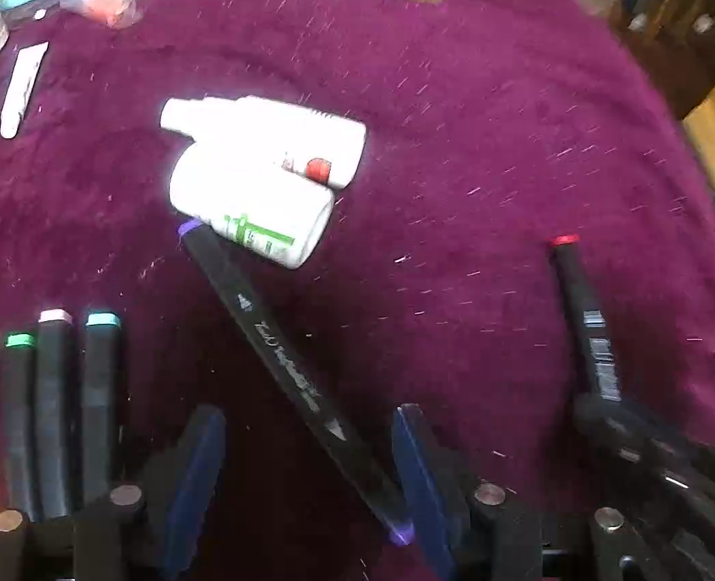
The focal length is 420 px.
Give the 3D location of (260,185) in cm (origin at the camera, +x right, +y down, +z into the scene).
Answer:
(-3.7, -4.1, 15.5)

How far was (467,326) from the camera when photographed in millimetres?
174

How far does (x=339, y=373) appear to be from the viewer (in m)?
0.156

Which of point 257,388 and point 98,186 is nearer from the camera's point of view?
point 257,388

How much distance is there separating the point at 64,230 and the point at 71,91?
0.382 feet

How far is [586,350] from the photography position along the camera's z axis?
0.165 m

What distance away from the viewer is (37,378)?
0.392 ft

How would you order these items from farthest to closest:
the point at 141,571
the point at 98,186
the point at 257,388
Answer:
the point at 98,186 > the point at 257,388 > the point at 141,571

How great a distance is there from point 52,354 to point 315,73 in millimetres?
208

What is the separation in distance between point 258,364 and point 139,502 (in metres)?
0.087

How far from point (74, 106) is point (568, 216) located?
0.976 feet

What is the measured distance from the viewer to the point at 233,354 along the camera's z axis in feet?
0.498

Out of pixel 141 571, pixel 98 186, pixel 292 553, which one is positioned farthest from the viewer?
pixel 98 186

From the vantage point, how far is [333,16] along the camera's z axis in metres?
0.268

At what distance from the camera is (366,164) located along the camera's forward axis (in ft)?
0.667

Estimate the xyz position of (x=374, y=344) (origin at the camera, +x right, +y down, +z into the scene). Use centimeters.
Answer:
(0.7, 2.1, 16.4)

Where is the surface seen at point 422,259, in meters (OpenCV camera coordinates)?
(0.029, -0.014, 0.185)

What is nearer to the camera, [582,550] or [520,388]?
[582,550]

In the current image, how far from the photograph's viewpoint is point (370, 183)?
7.80 inches

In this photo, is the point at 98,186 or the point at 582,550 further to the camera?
the point at 98,186

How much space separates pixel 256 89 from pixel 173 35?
0.312ft

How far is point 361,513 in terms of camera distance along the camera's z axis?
0.135 m

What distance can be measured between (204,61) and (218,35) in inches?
1.40
